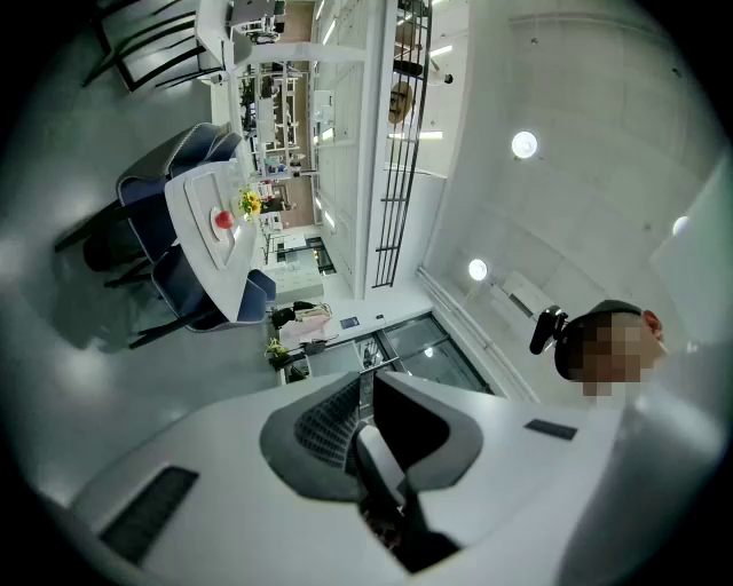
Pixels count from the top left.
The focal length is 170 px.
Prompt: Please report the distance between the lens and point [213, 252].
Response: 561mm

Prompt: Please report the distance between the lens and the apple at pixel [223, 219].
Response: 581mm

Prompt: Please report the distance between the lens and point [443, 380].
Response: 3747mm

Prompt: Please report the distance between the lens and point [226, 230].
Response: 711mm

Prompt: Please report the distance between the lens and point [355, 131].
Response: 2588mm

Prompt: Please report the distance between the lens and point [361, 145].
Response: 2413mm

